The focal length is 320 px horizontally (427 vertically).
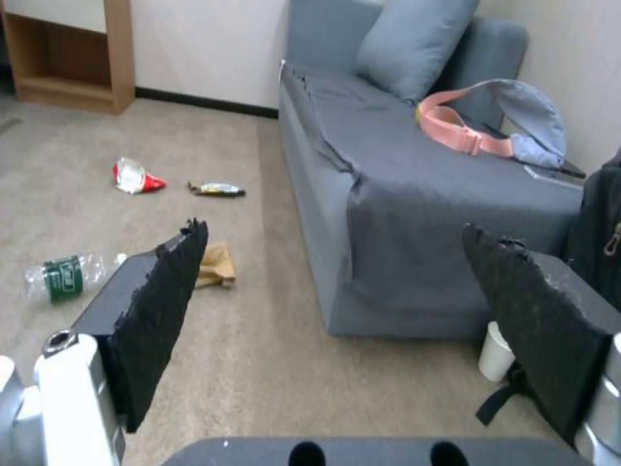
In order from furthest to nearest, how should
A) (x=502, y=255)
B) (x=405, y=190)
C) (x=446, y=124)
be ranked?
(x=446, y=124), (x=405, y=190), (x=502, y=255)

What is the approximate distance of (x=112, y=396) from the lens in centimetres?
6.9

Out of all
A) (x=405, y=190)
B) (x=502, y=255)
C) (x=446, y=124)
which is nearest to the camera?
(x=502, y=255)

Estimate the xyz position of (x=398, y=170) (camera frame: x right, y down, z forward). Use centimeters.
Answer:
(16.8, -9.3, 61.2)

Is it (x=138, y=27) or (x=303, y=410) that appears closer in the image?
(x=303, y=410)

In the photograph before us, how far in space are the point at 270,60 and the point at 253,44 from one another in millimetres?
113

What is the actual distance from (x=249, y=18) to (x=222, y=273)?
1.394 m

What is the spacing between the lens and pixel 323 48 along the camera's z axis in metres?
1.711

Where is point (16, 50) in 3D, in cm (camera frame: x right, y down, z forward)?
(-127.3, -59.3, 135.0)

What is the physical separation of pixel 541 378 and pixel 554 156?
3.292 feet

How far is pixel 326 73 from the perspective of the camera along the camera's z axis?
1.375 m

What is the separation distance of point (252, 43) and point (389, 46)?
836mm

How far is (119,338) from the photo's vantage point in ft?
0.215

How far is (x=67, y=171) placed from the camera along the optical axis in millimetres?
1034

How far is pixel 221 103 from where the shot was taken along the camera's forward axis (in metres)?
1.887

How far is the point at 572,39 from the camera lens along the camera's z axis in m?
0.968

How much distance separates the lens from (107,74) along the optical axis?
1.662 m

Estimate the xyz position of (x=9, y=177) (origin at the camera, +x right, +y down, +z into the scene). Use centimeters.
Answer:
(-91.5, -12.9, 94.5)

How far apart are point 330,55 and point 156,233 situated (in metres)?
1.235

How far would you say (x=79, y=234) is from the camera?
0.816 meters

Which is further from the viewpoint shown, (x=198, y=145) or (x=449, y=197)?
(x=198, y=145)

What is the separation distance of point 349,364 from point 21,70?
170.8 cm

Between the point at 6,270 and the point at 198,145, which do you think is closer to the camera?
the point at 6,270
